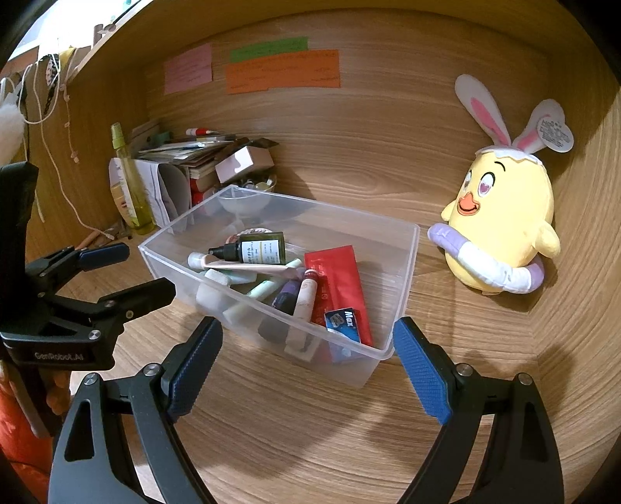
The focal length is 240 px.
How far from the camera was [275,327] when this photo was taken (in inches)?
6.44

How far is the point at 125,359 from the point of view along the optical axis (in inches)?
7.32

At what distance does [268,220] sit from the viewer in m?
0.321

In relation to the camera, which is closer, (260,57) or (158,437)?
(158,437)

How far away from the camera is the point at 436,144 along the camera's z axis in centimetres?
28.1

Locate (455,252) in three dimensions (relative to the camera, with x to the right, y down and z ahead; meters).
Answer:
(0.149, -0.005, 0.207)

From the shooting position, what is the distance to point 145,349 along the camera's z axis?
200 millimetres

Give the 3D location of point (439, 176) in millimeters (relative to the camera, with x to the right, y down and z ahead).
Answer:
(201, -122, 307)

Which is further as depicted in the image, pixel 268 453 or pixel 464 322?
pixel 464 322

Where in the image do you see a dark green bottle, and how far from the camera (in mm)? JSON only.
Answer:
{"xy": [260, 248], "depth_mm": 263}

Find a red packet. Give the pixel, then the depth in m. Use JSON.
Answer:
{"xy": [336, 283], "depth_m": 0.238}

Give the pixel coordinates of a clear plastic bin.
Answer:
[404, 279]

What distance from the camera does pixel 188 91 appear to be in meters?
0.356

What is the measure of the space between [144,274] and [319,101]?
14.42 inches

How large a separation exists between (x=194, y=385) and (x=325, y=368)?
4.86 inches

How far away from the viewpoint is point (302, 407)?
0.165 m

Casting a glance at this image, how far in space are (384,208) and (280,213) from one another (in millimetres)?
179

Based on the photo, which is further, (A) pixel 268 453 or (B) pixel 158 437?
(A) pixel 268 453

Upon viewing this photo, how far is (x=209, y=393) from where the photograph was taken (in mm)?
171

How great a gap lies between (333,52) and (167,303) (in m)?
0.370
